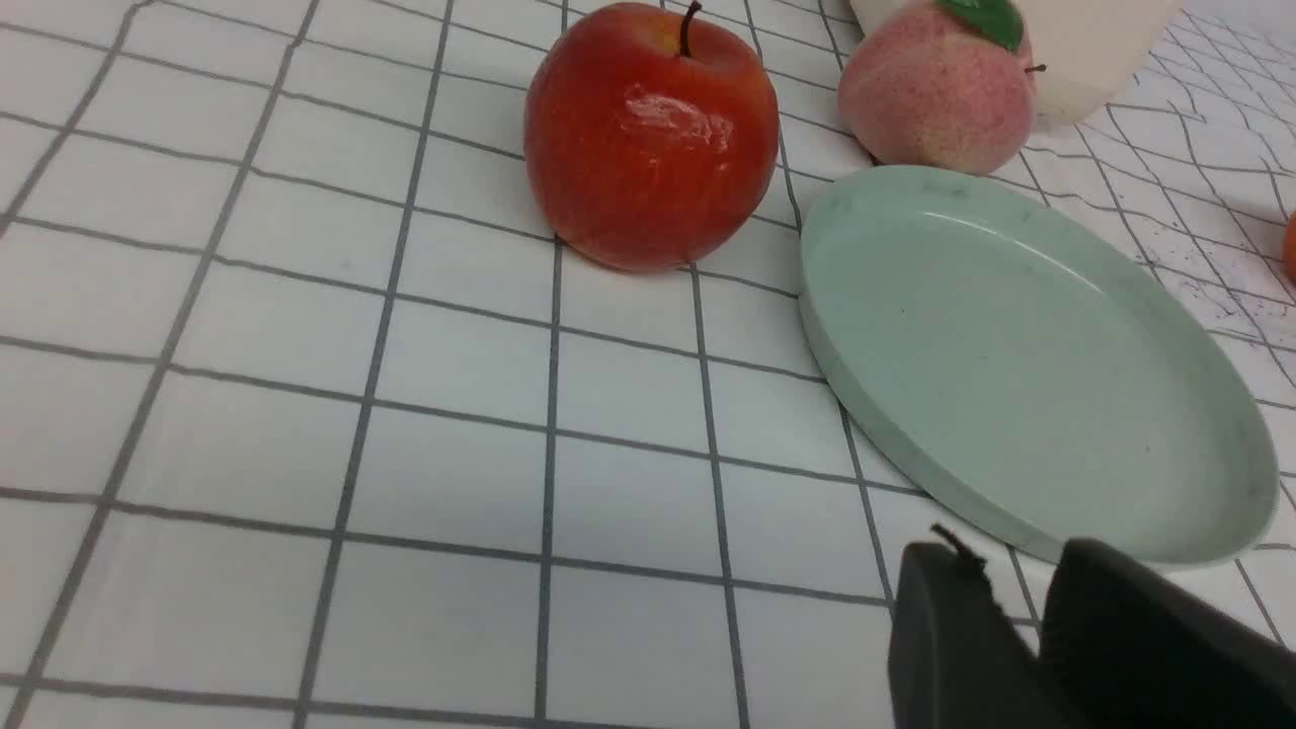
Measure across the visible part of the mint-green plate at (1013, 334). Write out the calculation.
Physical size ~ 17.8 cm
Edges: (807, 212), (1252, 542)
Apparent size = sqrt((1252 - 807)**2 + (542 - 212)**2) = 554 px
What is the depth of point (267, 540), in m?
0.196
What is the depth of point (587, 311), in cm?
28.1
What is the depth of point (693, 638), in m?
0.218
